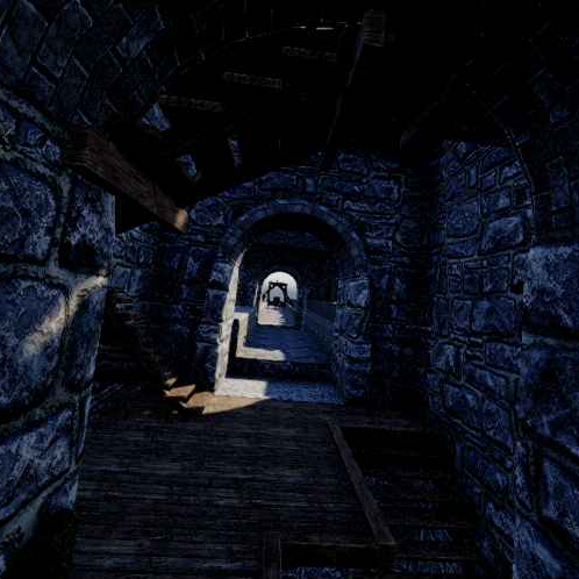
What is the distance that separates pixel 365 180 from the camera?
8.44 meters

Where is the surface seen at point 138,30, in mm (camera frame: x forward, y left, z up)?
(1855, 771, 1336)

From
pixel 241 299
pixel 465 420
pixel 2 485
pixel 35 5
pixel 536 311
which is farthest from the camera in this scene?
pixel 241 299

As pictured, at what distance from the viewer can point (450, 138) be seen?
14.5ft

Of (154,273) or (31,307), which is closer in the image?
(31,307)

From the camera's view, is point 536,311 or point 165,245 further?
point 165,245

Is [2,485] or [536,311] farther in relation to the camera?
[536,311]

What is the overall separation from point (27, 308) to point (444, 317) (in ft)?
22.8

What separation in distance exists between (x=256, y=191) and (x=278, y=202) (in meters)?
0.58

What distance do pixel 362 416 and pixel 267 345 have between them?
601 cm

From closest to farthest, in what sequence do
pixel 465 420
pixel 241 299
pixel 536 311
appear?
pixel 536 311, pixel 465 420, pixel 241 299

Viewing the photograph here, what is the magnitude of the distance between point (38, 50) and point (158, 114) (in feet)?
21.5

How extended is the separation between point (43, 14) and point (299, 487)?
4.77m

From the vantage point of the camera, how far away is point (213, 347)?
8025 mm

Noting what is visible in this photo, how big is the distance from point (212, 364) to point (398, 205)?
17.9ft

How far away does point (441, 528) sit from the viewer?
5.43 m

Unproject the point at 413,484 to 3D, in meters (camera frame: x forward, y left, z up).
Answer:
(8.09, -2.64, -4.08)

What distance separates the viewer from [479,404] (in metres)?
5.83

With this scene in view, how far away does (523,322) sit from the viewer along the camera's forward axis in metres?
2.55

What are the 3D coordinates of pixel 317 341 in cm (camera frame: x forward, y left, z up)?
(1403, -110, -187)

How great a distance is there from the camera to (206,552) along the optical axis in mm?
3391

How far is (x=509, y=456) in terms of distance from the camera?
504 centimetres

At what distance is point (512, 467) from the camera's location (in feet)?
16.3
